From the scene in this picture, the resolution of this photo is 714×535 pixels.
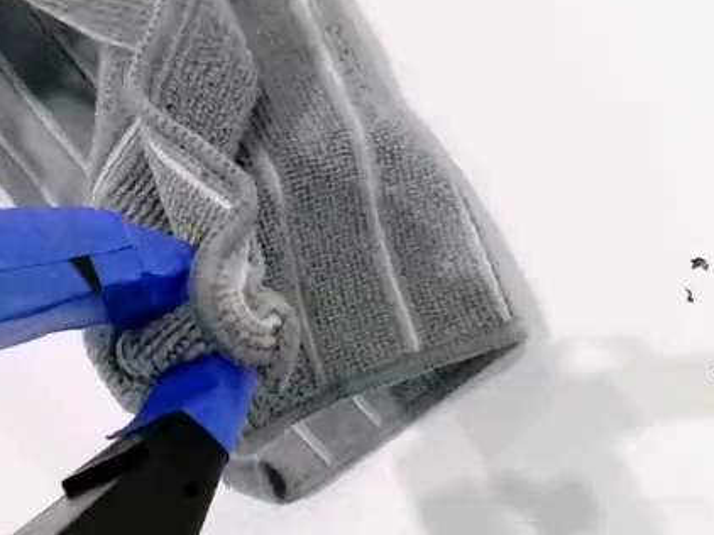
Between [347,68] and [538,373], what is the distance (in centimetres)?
9.6

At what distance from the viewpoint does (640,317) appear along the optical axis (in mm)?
196

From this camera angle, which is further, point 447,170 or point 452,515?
point 452,515

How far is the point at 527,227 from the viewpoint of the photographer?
203mm

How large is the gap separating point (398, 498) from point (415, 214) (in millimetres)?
101

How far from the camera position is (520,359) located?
214 millimetres

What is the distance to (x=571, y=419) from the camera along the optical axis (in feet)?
0.692

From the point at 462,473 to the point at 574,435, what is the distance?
0.037 metres

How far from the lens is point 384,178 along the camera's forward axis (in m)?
0.190

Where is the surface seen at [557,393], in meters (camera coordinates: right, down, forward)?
(0.054, 0.034, 0.211)

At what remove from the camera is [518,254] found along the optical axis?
20.6 cm

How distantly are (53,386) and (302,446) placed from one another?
12.7cm

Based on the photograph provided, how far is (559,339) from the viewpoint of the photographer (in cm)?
20.7

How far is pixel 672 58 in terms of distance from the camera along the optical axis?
0.178m

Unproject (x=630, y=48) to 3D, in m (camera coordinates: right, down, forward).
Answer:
(0.064, -0.052, 0.181)

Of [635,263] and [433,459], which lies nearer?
[635,263]

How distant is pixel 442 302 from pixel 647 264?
0.168 ft

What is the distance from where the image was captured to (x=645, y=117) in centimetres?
18.4

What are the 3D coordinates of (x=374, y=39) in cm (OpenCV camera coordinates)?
(0.5, -6.2, 20.6)
